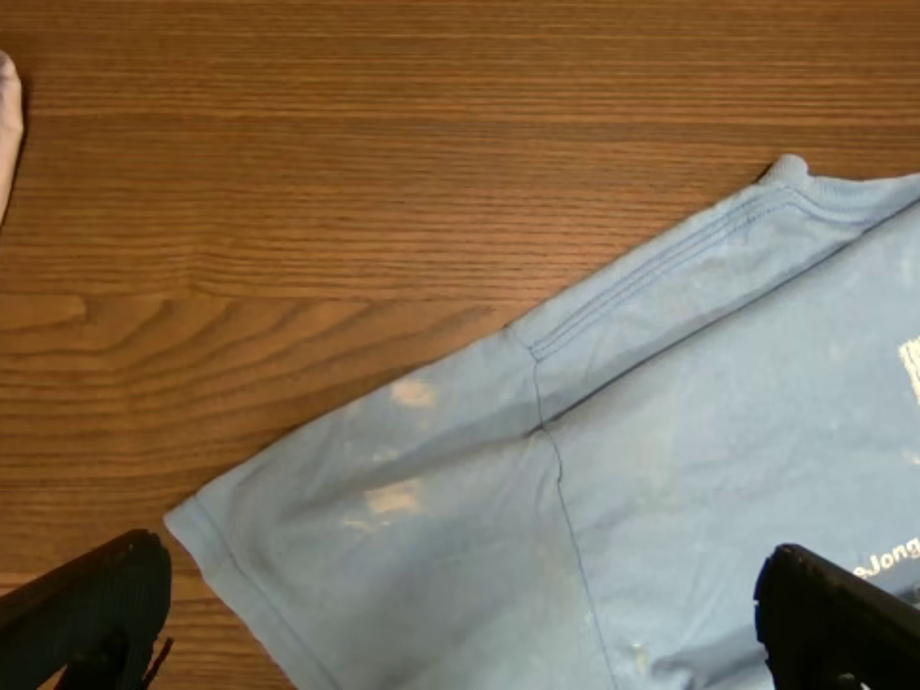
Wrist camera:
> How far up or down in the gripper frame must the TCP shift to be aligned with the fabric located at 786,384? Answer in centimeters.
7.3 centimeters down
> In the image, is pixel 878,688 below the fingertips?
yes
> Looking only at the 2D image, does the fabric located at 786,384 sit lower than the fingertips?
no
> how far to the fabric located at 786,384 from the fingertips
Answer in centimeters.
25.1 centimeters
